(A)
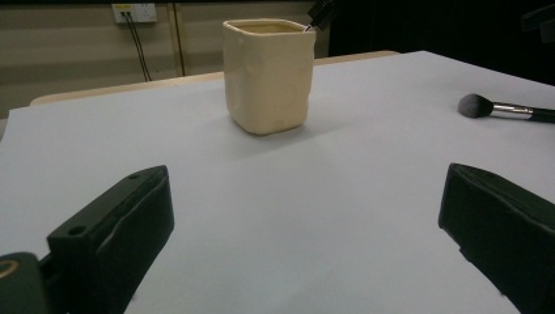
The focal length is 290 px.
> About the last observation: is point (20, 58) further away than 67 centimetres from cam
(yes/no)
Yes
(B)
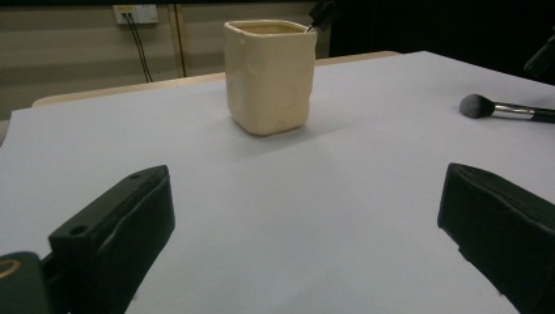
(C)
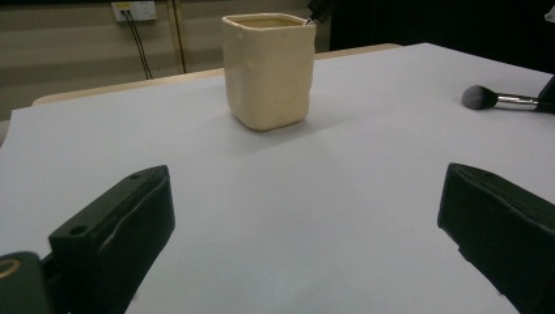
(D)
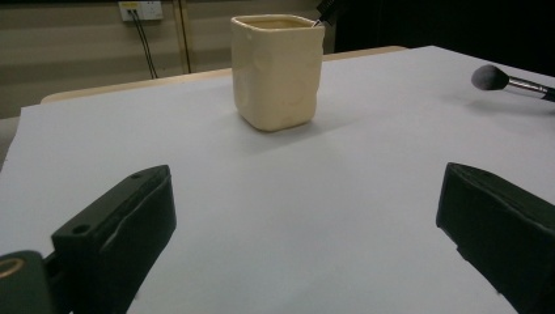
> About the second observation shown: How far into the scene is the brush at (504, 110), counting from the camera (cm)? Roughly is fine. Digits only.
38
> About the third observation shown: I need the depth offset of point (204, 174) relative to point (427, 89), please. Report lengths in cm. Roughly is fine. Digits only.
-18
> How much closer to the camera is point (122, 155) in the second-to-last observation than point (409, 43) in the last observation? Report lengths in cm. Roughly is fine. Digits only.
104
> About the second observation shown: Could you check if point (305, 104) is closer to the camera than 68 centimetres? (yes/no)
Yes
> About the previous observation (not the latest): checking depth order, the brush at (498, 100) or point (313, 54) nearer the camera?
point (313, 54)
